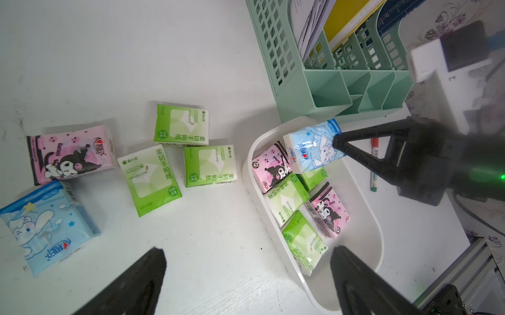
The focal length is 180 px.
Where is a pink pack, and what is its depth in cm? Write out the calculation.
Position in the image: (71, 154)
Edge pixels: (69, 132), (76, 176)
Size in the image = sqrt((76 - 69)^2 + (176 - 132)^2) = 45 px
True size: about 5.0 cm
Depth = focal length * true size / size in the image = 180 * 5.0 / 45 = 20.0 cm
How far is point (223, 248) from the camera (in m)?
0.260
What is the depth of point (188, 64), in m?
0.314
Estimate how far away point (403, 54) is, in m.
0.416
